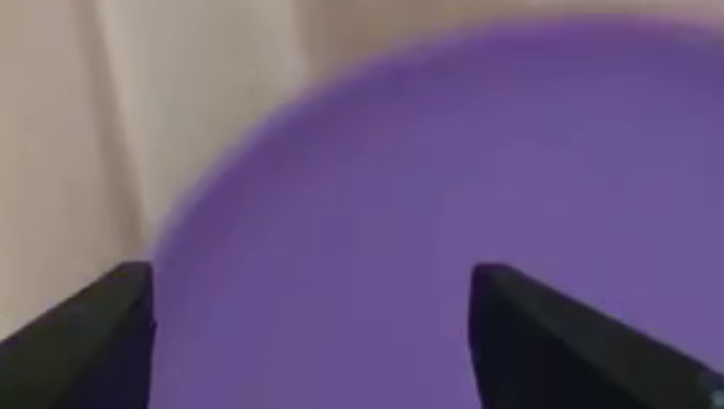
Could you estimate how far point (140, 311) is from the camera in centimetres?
8.9

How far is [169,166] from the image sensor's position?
209 millimetres

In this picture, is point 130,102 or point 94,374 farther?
point 130,102

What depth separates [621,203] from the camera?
20.9 cm

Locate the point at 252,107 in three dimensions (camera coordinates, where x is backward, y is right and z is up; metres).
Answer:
(-0.209, -0.028, 0.025)

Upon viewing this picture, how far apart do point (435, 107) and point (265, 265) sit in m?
0.058

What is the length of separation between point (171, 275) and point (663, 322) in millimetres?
118

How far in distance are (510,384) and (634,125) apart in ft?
0.418

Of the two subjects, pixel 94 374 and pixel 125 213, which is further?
pixel 125 213

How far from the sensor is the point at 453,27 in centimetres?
20.9

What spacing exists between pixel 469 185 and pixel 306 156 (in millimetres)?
40

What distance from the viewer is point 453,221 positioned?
21.0 cm

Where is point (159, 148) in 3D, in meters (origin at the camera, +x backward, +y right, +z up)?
(-0.209, -0.052, 0.014)

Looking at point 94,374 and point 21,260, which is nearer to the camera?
point 94,374

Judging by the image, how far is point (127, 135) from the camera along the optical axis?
0.209m

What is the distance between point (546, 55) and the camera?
20.9cm

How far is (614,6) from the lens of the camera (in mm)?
209
